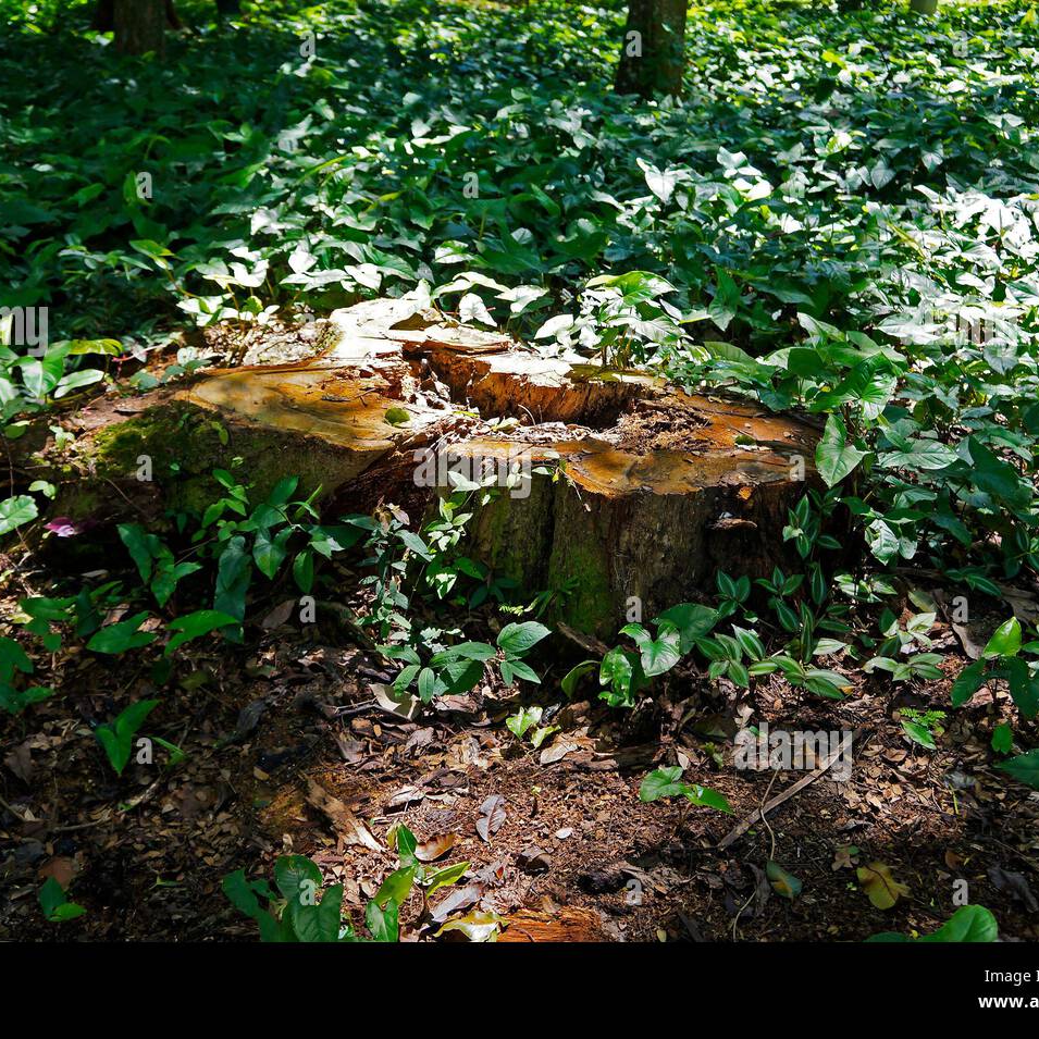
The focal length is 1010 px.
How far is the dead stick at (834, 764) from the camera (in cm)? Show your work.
Edge pixels: (723, 849), (842, 731)
True size ≈ 41.3 cm
Apparent size = √((842 - 723)² + (849 - 731)²) = 168 px
Depth = focal length × true size / apparent size = 1010 × 41.3 / 168 = 248.3 cm
